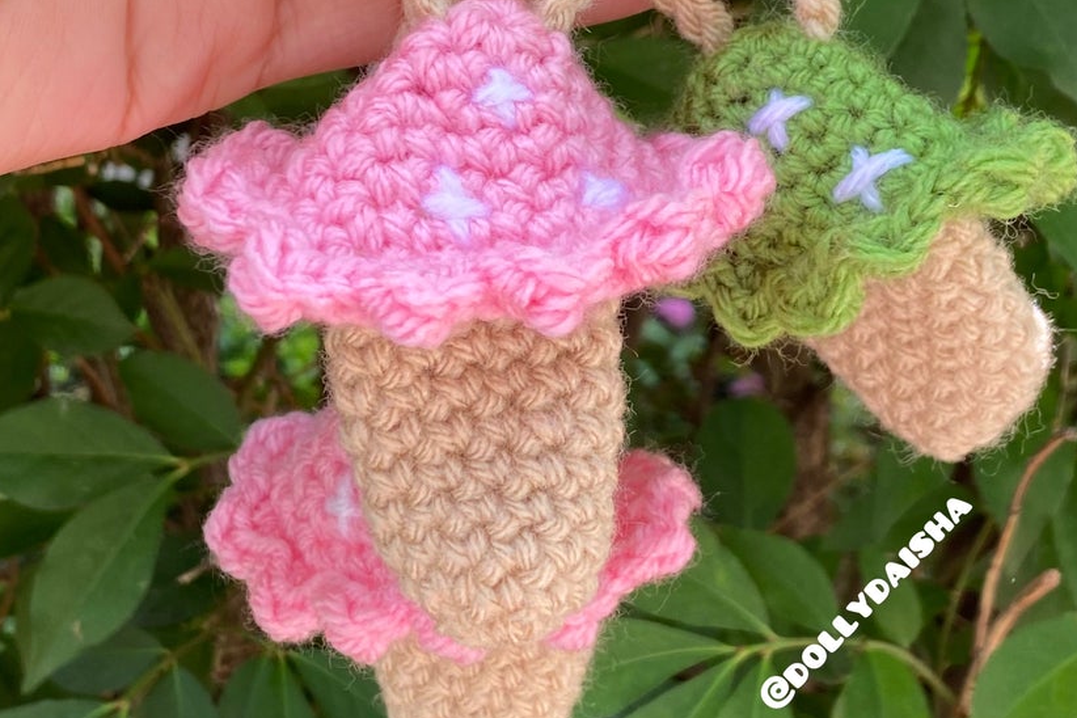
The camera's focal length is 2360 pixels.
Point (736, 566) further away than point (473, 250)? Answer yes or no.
Yes
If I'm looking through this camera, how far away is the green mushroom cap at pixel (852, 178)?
About 31.9 centimetres
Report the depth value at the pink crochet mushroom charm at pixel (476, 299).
About 29.4 centimetres
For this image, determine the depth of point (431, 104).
About 31.4 centimetres
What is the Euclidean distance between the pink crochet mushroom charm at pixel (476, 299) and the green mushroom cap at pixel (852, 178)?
About 5.8 centimetres
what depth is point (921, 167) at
About 31.4 centimetres
